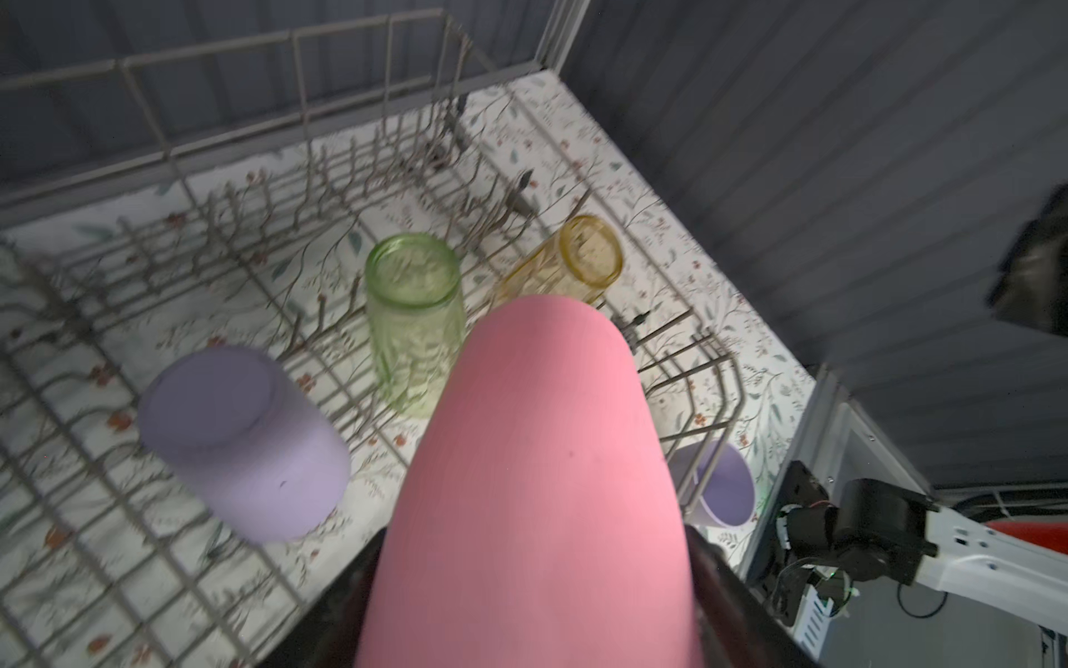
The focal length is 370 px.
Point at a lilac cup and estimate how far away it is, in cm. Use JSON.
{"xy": [246, 441], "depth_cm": 18.0}
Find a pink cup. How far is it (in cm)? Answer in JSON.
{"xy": [535, 562], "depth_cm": 6.1}
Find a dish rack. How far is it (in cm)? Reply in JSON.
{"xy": [276, 228], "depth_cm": 38.5}
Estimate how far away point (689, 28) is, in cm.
54.8
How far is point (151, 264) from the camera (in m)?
0.333
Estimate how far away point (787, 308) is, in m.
0.657
